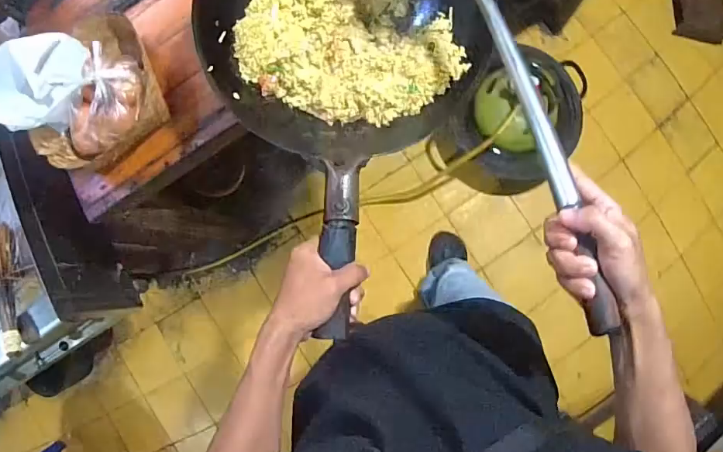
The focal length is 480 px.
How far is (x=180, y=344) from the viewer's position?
1.43 meters

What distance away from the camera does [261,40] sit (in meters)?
0.54

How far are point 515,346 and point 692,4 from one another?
151.7 centimetres

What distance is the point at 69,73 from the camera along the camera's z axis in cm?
56.5

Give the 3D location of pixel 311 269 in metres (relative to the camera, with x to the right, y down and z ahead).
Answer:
(-0.049, 0.043, 0.474)

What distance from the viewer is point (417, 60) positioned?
1.824ft

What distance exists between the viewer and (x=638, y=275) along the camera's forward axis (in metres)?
0.34

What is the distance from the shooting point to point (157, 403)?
1.42m

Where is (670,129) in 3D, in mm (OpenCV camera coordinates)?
(1032, -276, 1319)

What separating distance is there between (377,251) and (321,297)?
37.88 inches

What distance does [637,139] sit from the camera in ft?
4.37

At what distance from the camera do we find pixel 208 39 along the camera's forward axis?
517 mm

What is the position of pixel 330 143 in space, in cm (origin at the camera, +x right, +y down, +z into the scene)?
(-3.7, -9.8, 56.2)

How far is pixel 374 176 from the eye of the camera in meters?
1.42
